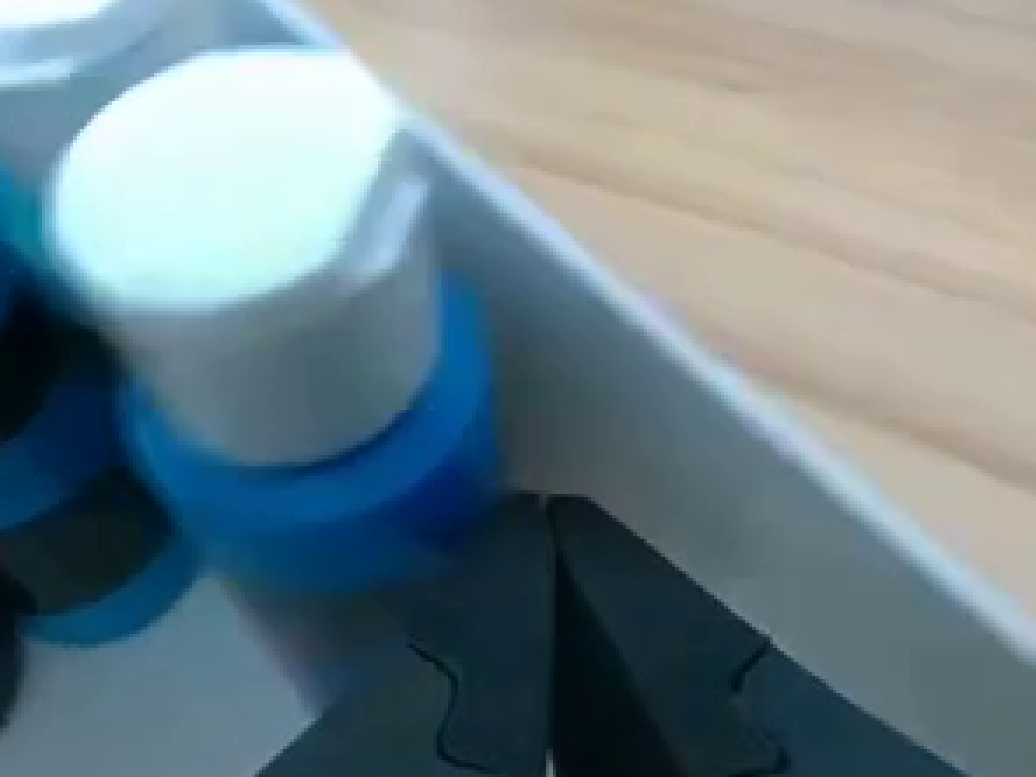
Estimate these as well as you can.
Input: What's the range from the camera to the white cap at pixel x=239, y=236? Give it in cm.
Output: 8.0 cm
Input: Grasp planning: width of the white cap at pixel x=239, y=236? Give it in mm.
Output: 26 mm
